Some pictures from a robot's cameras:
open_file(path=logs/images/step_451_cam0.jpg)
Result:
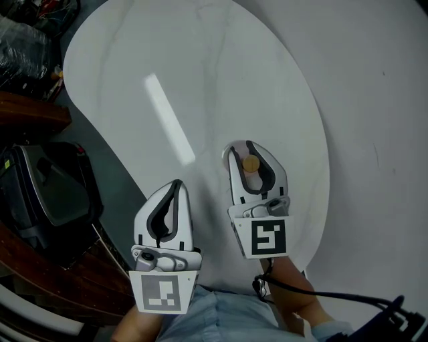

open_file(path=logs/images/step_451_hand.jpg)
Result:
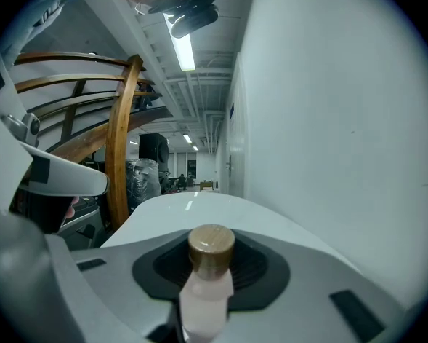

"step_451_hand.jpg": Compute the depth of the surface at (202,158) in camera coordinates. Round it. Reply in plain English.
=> The estimated depth of the surface at (202,158) from the camera is 102 in.
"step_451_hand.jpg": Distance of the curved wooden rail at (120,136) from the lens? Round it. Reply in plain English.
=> The camera's distance to the curved wooden rail at (120,136) comes out to 30 in.
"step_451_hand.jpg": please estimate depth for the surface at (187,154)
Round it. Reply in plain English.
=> The distance between the lens and the surface at (187,154) is 101 in.
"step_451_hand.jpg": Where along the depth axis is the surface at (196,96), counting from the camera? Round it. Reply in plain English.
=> The estimated depth of the surface at (196,96) from the camera is 57 in.
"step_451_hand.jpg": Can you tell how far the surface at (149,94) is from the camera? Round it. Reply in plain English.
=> From where the picture was taken, the surface at (149,94) is about 47 in away.
